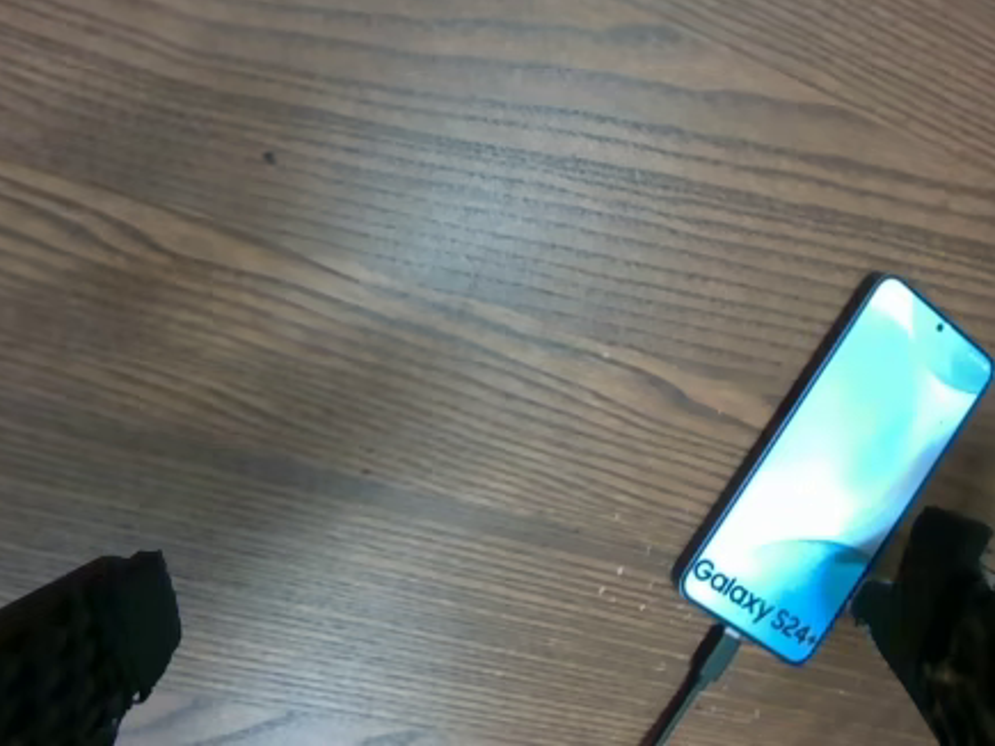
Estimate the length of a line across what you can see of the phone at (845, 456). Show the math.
Physical size ≈ 15.6 cm
Opposite edges: (732, 629), (940, 314)
Apparent size = √((940 − 732)² + (629 − 314)²) = 377 px
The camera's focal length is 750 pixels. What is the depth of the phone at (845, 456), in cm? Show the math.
Distance = focal length × physical size ÷ apparent size = 750 × 15.6 ÷ 377 = 31.0 cm
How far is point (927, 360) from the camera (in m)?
0.308
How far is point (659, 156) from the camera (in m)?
0.278
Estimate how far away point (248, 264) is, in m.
0.247
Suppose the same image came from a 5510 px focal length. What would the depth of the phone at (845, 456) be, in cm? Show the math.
Distance = focal length × physical size ÷ apparent size = 5510 × 15.6 ÷ 377 = 228.0 cm
